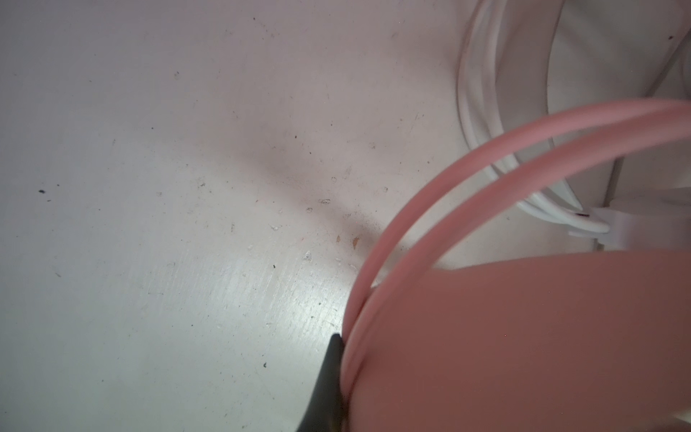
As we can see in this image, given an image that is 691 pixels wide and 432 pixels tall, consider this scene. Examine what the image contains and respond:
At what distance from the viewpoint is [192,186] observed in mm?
157

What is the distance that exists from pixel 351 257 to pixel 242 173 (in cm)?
9.1

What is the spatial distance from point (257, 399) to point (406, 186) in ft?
0.62

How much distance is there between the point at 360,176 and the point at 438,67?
0.278 feet

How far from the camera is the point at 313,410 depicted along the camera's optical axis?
2.41 inches

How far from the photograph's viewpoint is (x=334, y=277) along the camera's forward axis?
0.578 ft

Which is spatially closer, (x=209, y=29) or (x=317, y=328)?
(x=209, y=29)

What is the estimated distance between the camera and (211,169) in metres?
0.16

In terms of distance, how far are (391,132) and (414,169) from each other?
29 mm

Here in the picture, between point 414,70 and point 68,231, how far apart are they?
24.4 centimetres

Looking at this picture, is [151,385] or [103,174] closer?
[103,174]

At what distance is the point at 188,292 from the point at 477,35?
25.5 centimetres

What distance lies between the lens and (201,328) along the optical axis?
0.17 meters

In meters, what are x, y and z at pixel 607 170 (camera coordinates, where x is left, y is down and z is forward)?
(-0.200, -0.030, 0.185)

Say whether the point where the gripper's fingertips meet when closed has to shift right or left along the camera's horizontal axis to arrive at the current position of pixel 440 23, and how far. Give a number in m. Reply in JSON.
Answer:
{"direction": "right", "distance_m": 0.062}

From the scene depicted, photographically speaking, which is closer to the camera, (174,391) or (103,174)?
(103,174)

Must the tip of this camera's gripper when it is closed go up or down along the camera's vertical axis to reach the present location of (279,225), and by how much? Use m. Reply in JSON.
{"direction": "up", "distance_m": 0.042}

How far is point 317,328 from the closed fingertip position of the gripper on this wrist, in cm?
9.4

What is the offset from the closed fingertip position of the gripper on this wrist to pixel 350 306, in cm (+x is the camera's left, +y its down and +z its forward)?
(-0.2, -2.1, -1.3)

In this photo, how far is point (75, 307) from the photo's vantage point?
0.529 feet

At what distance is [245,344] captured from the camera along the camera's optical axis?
177mm

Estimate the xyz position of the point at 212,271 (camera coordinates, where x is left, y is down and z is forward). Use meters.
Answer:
(0.093, 0.038, 0.167)

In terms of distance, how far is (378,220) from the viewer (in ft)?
0.57

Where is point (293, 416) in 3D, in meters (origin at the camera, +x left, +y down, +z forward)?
(0.042, 0.151, 0.191)

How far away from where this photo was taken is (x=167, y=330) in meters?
0.17
